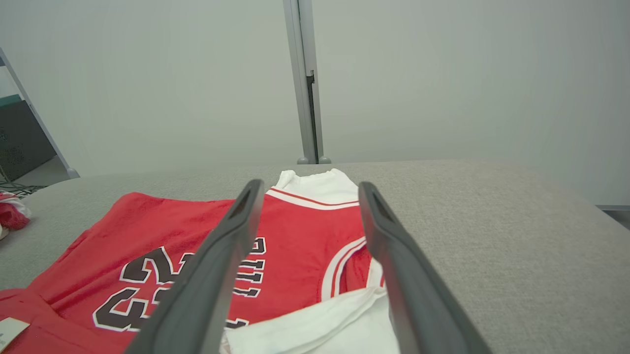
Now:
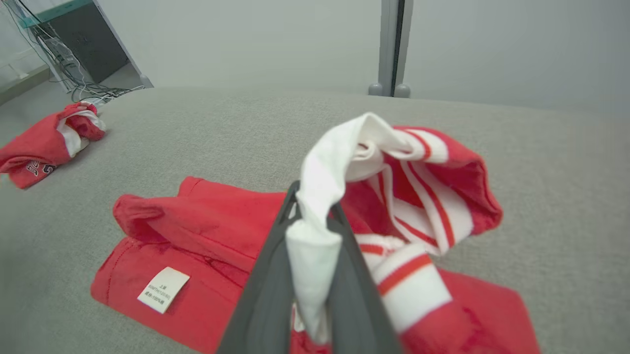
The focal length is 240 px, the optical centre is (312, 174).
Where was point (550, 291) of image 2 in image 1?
hidden
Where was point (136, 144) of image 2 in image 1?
[65, 227]
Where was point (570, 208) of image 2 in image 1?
[438, 219]
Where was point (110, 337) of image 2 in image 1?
out of view
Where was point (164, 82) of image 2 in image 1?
[94, 173]
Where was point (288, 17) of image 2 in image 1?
[222, 111]
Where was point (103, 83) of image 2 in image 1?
[18, 181]
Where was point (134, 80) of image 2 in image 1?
[58, 175]
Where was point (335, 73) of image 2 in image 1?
[268, 152]
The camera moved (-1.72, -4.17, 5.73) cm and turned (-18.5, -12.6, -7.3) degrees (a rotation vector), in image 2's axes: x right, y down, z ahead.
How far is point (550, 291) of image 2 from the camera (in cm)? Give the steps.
In image 1: hidden, so can't triangulate
Depth by eye ≈ 16.2 cm
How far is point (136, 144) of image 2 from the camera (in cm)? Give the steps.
In image 1: (65, 227)
Lens distortion: too large to triangulate
Depth by eye ≈ 37.2 cm
